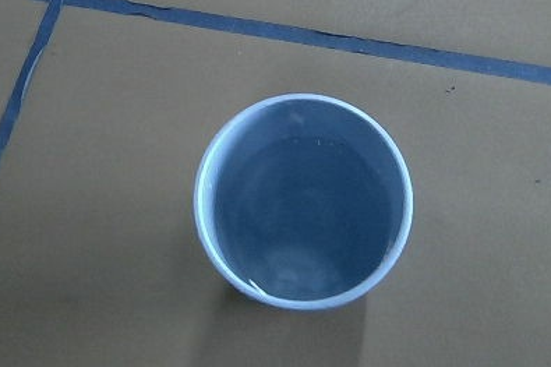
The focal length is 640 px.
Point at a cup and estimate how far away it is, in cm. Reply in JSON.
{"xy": [303, 191], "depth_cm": 32.0}
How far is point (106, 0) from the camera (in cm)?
39.2
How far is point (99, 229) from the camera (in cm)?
34.2
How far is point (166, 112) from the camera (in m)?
0.36
